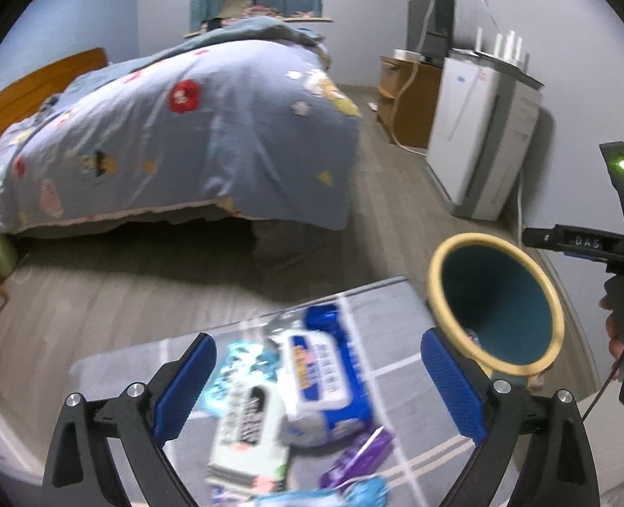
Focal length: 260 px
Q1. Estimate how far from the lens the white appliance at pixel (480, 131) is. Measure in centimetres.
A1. about 61.8 cm

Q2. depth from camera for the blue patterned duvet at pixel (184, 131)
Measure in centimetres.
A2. about 43.5 cm

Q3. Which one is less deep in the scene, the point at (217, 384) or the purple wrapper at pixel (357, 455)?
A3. the purple wrapper at pixel (357, 455)

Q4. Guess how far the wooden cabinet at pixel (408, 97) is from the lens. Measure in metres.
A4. about 1.095 m

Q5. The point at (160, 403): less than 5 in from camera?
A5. yep

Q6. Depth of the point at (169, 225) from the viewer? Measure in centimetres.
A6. about 80.5 cm

